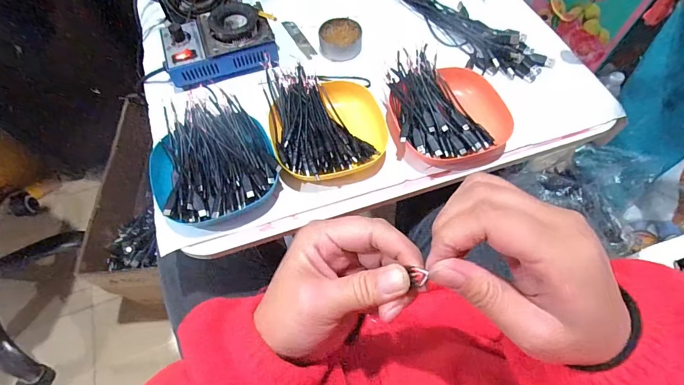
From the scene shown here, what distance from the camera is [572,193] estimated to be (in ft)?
2.405

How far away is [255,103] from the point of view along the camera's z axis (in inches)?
18.00

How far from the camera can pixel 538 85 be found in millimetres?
509

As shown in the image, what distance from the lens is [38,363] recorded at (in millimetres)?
785

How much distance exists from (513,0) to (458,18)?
0.369ft

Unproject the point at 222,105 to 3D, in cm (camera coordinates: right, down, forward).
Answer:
(-14.7, -10.7, 45.3)

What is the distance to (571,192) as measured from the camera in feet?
2.409

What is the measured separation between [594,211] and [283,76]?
2.096 ft

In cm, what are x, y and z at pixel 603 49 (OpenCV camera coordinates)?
(57.0, -31.1, 79.9)

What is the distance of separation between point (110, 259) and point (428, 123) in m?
0.672

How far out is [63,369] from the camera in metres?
0.829

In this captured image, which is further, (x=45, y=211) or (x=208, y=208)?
(x=45, y=211)

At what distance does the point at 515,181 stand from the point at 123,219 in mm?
839

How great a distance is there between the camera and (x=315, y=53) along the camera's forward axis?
1.799 ft

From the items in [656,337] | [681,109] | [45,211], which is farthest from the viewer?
[45,211]

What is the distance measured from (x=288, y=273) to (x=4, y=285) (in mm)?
963

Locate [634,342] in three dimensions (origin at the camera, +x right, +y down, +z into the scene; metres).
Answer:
(0.154, 0.079, 0.193)

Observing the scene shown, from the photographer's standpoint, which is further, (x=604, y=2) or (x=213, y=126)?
(x=604, y=2)

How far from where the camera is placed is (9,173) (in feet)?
3.013

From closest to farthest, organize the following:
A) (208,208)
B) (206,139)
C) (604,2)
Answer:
(208,208) → (206,139) → (604,2)

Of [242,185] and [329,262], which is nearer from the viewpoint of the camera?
[329,262]

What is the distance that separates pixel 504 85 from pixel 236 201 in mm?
395

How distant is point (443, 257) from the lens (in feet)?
0.619
